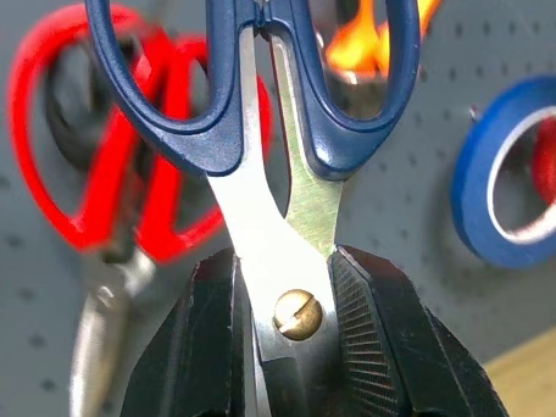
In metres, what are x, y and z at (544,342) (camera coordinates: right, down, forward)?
(0.240, 0.121, 0.444)

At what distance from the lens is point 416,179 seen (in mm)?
303

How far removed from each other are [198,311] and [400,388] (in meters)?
0.032

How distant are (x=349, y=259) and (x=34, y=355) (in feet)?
0.624

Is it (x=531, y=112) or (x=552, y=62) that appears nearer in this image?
(x=531, y=112)

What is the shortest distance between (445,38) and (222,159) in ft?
0.775

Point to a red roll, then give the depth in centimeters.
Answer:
(552, 160), 31.9 centimeters

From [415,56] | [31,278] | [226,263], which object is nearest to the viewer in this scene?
[226,263]

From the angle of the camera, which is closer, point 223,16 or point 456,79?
point 223,16

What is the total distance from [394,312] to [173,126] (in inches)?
2.05

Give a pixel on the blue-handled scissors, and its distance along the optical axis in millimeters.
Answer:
(274, 221), 95 millimeters

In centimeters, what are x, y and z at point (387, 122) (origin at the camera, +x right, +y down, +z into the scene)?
(2.3, -1.8, 10.4)

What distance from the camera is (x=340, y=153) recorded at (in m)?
0.097

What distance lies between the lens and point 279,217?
0.095 m

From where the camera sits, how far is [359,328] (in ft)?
0.270

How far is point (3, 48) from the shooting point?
0.178 metres

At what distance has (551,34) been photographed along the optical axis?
33.9 cm

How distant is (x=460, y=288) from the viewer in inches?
14.20

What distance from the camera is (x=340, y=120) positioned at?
0.322 ft
